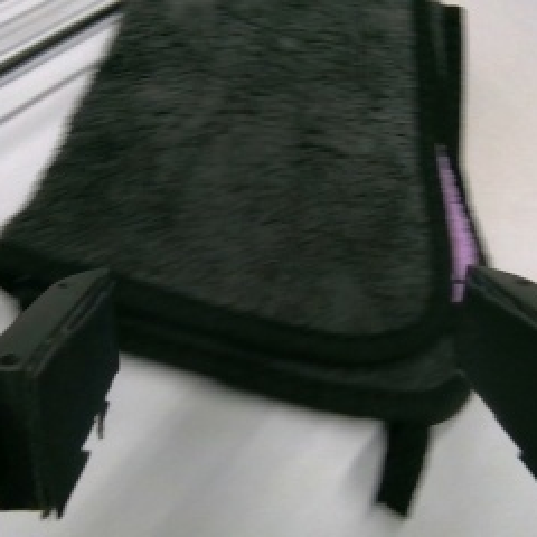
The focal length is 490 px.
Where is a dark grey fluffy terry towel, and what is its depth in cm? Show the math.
Position in the image: (238, 184)
Edges: (21, 211), (444, 211)
Size in the image = 444 − 21 = 423 px
Real size ≈ 14.2 cm
Depth = focal length × real size / size in the image = 490 × 14.2 / 423 = 16.4 cm
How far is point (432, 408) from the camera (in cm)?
14.0
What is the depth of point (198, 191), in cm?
16.7
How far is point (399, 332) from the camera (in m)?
0.14
